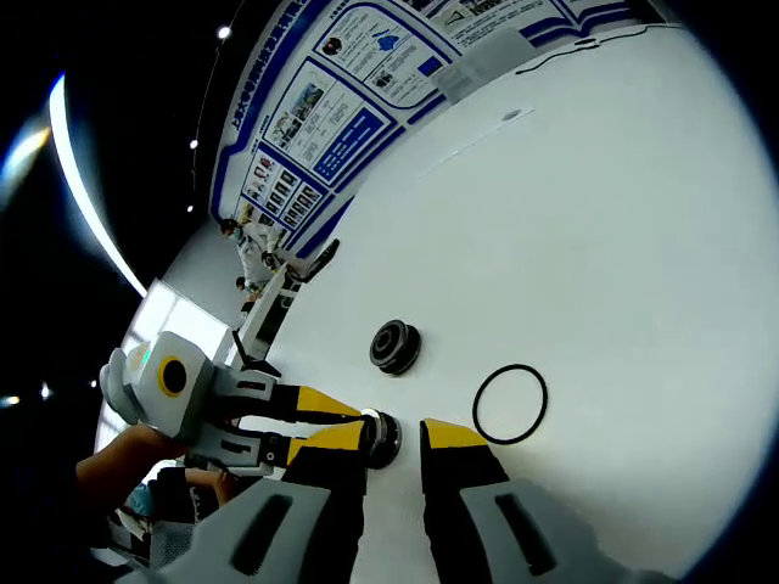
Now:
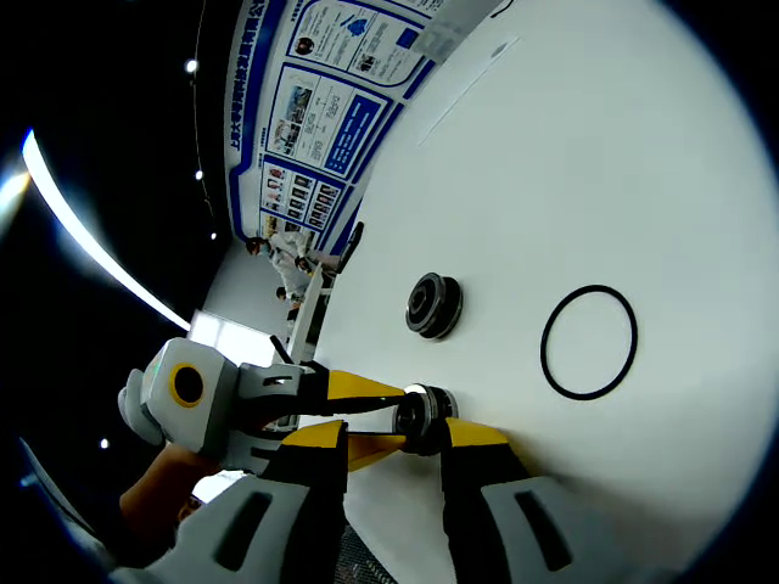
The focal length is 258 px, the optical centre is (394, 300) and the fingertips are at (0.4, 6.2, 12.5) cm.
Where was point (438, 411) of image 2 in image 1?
[387, 434]
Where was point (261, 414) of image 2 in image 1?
[230, 411]
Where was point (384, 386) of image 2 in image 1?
[345, 406]
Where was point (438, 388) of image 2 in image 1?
[389, 415]
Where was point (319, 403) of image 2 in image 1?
[287, 411]
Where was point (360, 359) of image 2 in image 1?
[318, 373]
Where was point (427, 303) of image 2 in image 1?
[391, 345]
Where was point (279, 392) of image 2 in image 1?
[252, 395]
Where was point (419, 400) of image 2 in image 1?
[372, 423]
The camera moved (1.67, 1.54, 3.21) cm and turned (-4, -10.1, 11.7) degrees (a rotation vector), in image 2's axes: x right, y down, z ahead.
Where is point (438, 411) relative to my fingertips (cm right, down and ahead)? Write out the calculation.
Match in image 1: (387, 434)
Lens distortion: small
Corrected for the turn = (387, 434) rotated by (4, 10.1, -11.7) degrees = (457, 408)
Parallax in x = 457 - 438 = 19 px
Pixels from centre = 457 - 394 = 63 px
Depth = (focal length * move right - pixels from centre * move ahead) / parallax = (258 * 1.67 - 63 * 3.21) / 19 = (430.86 - 202.23) / 19 = 228.63 / 19 = 12.0 cm
Right of the camera ≈ 2.3 cm
Down from the camera ≈ 5.6 cm
From the fingertips = (right, down, depth) - fingertips = (2.3, 5.6, 12.0) - (0.4, 6.2, 12.5) = (1.9, -0.6, -0.5) cm
Would closing now pinch that exact spot? yes
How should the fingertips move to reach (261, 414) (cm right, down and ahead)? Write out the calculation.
Match in image 1: (230, 411)
Lens distortion: too large to triangulate
Estimated depth ≈ 15.4 cm
Right of the camera ≈ -9.6 cm
Down from the camera ≈ 8.1 cm
From the fingertips = (right, down, depth) - fingertips = (-9.6, 8.1, 15.4) - (0.4, 6.2, 12.5) = (-10.0, 1.9, 2.9) cm
Would closing now pinch that exact spot? no
